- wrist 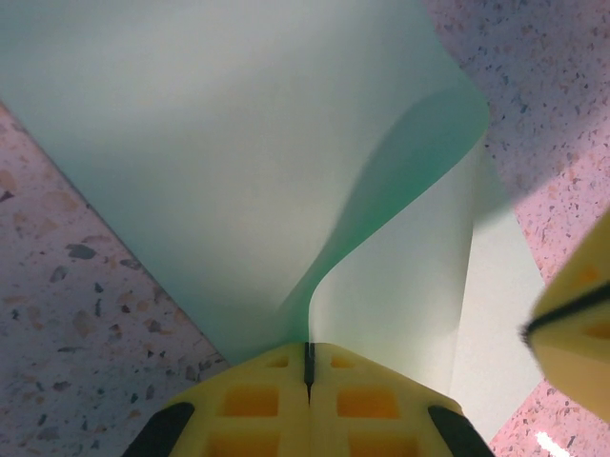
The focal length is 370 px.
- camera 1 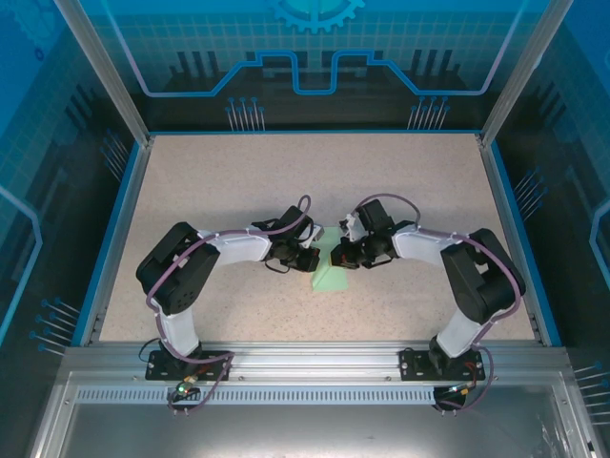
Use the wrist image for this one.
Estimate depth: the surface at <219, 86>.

8.0cm

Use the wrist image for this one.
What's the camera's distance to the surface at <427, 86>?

10.1cm

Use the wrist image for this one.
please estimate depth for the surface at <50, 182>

7.0cm

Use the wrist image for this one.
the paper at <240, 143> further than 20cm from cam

No

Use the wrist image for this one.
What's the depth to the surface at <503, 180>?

11.6cm

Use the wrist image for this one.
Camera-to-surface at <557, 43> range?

11.9cm

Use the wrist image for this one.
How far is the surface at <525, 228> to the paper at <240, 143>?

9.9cm

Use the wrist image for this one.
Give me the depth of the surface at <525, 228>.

12.3cm

